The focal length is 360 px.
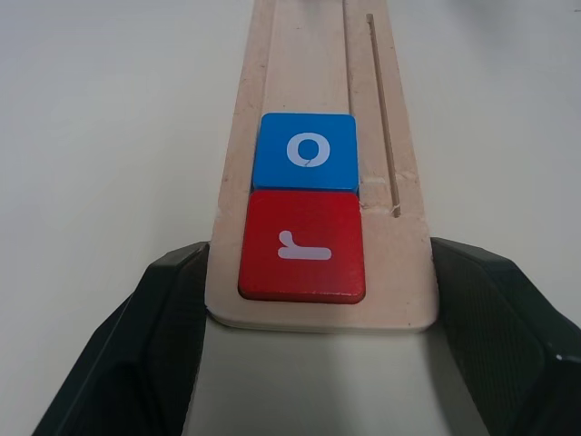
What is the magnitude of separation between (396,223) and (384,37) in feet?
0.313

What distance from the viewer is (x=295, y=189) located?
0.352ft

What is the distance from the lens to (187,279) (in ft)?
0.264

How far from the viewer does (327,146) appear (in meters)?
0.114

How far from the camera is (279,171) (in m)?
0.109

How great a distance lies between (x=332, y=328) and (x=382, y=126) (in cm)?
7.3

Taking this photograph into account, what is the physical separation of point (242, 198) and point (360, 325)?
0.164 ft

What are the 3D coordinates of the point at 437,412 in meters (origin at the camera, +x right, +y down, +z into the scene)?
(0.038, 0.050, 0.091)

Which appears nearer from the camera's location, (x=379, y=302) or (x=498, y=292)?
(x=498, y=292)

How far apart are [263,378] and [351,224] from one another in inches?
1.89

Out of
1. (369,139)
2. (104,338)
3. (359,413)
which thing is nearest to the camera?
(104,338)

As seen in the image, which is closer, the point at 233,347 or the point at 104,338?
the point at 104,338

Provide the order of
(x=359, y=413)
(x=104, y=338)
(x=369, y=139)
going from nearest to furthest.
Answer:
(x=104, y=338) < (x=359, y=413) < (x=369, y=139)

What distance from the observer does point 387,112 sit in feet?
0.420

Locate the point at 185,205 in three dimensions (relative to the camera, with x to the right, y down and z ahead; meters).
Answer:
(-0.037, -0.005, 0.125)

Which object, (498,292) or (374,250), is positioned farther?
(374,250)

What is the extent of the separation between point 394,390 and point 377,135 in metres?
0.080

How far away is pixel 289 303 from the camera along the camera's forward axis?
94 millimetres

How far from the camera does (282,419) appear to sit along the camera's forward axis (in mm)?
90

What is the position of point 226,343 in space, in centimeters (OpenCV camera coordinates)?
(-1.8, 3.4, 9.8)

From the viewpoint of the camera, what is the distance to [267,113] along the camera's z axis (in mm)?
122

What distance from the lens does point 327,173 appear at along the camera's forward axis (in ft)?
0.357

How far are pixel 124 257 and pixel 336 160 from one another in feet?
0.248
